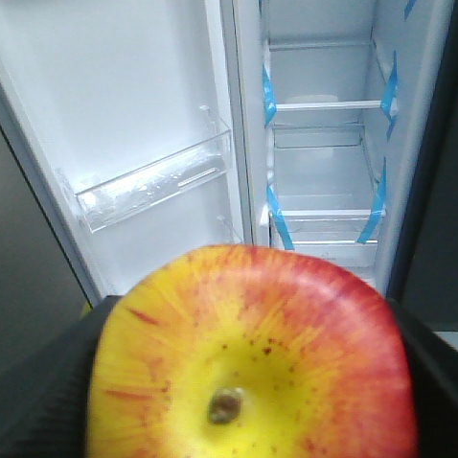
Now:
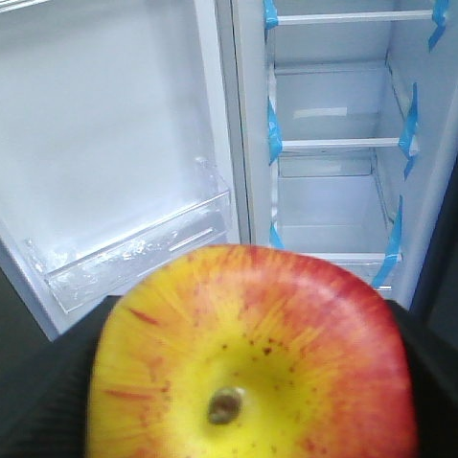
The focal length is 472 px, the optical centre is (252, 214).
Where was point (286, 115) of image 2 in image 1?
[279, 86]
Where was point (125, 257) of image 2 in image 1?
[140, 187]
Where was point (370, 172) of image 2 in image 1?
[358, 143]
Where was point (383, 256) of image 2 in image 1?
[369, 212]
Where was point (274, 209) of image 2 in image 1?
[270, 172]
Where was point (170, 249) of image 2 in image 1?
[178, 184]
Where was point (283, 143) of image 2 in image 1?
[277, 106]
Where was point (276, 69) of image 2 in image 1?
[271, 44]
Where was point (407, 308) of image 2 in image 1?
[389, 256]
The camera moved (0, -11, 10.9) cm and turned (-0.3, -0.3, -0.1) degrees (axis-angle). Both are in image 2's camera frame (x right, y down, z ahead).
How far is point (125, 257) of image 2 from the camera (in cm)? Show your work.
In image 1: (140, 187)
Lens distortion: small
Corrected for the turn = (140, 187) rotated by (0.3, 0.3, 0.1) degrees = (143, 184)
Disparity in y = 184 - 257 = -73 px
Pixels from centre = 184 - 214 = -30 px
Depth = (focal length * move down - pixels from centre * move ahead) / disparity = (472 * (-11) - (-30) * 10.9) / (-73) = (-5192 - (-327)) / (-73) = -4865 / (-73) = 66.6 cm
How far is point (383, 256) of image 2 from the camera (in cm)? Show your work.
In image 1: (369, 212)
Lens distortion: small
Corrected for the turn = (369, 212) rotated by (0.3, 0.3, 0.1) degrees = (372, 210)
Disparity in y = 210 - 256 = -46 px
Pixels from centre = 210 - 214 = -4 px
Depth = (focal length * move down - pixels from centre * move ahead) / disparity = (472 * (-11) - (-4) * 10.9) / (-46) = (-5192 - (-43.6)) / (-46) = -5148.4 / (-46) = 111.9 cm
